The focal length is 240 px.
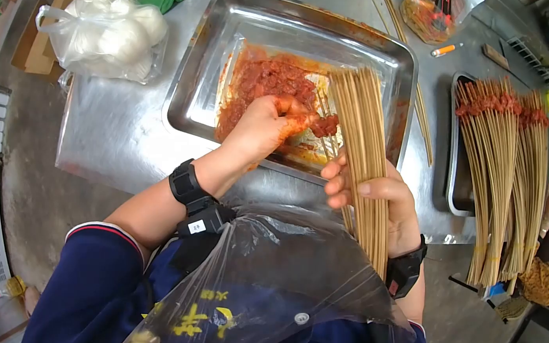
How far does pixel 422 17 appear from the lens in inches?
13.72

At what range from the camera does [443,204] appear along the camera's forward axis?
0.41 m

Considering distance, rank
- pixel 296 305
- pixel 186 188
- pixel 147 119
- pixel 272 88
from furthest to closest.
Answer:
pixel 147 119, pixel 272 88, pixel 186 188, pixel 296 305

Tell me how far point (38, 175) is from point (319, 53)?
1.83 meters

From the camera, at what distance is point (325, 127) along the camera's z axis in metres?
0.29

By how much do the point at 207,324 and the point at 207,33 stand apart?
0.41 meters

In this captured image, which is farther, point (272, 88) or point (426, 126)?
point (426, 126)

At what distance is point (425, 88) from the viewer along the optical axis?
410mm

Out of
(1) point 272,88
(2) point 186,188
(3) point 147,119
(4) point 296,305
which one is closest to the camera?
(4) point 296,305

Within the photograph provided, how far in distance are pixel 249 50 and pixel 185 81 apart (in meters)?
0.12

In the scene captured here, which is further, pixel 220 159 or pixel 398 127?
pixel 398 127

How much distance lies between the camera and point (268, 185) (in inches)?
15.39

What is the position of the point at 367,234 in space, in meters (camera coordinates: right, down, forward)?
(0.107, 0.073, 0.258)

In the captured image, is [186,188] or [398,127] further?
[398,127]

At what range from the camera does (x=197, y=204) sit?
0.27m

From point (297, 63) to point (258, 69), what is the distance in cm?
7.1

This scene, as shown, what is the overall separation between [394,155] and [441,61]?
11.00 inches

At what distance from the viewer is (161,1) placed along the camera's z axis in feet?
1.17

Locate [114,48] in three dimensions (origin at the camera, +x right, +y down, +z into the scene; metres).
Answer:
(-0.227, -0.175, 0.259)

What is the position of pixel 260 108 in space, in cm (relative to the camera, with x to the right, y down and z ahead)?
(-1.5, -7.1, 27.0)

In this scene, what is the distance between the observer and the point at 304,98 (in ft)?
1.22

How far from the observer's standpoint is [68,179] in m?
1.00

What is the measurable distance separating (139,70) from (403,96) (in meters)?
0.46
